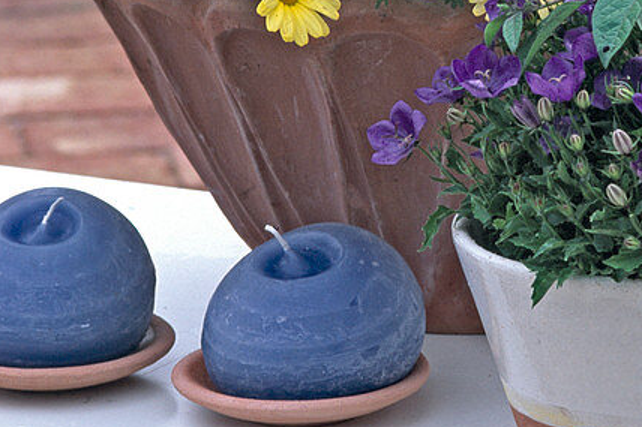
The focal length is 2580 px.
The object referred to as the terracotta saucer at (288,409) is roughly 3.7 inches long.
The width across the round blue candle at (315,318) works out to 3.3 inches.
